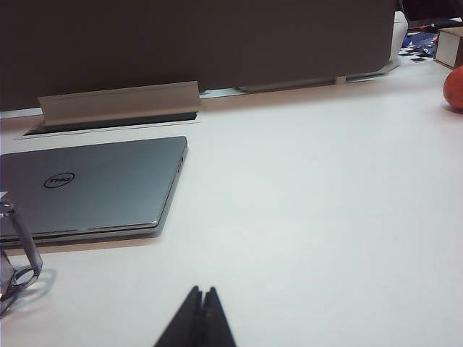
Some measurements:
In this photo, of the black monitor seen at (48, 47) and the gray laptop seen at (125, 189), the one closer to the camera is the gray laptop.
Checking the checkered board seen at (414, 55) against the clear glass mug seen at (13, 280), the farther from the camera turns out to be the checkered board.
